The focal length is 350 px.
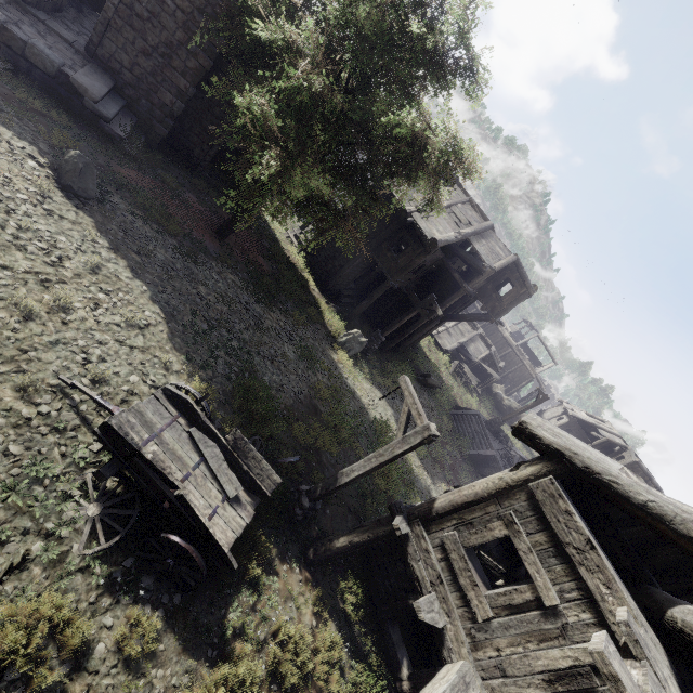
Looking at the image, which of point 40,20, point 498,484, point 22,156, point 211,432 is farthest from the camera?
point 40,20

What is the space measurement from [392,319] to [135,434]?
65.3 ft

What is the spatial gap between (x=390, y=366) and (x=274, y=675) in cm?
1692

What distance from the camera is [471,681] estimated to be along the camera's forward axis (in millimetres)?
5586

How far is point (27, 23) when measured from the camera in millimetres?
11172

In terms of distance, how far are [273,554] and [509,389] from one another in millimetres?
47632

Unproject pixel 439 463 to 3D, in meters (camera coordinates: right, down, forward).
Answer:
(5.24, 6.65, 19.62)

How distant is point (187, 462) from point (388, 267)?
50.4 feet

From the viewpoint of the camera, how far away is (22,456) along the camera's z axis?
16.6ft

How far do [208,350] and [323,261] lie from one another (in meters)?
12.1

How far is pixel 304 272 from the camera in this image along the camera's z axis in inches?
808

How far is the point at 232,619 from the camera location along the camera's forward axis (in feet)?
19.8

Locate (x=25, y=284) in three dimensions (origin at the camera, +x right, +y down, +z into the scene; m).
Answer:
(-6.19, -1.20, 6.68)

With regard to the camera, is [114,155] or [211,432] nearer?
[211,432]

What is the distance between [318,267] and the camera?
2061cm

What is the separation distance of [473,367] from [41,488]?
39.2m

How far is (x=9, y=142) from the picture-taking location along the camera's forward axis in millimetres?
8602

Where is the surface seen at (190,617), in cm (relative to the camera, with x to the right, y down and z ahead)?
(-252, 437, 559)

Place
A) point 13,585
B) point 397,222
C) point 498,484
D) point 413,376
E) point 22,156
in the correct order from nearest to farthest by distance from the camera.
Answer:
point 13,585, point 498,484, point 22,156, point 397,222, point 413,376

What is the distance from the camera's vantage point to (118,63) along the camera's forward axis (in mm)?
12969

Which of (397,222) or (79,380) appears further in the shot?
(397,222)

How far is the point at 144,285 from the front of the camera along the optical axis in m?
9.31

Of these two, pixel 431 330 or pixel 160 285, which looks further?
pixel 431 330
